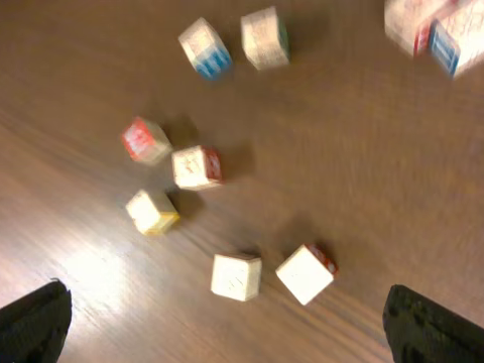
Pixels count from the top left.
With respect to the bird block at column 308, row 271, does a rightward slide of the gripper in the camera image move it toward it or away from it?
Toward it
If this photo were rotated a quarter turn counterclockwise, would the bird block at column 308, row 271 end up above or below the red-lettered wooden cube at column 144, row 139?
Above
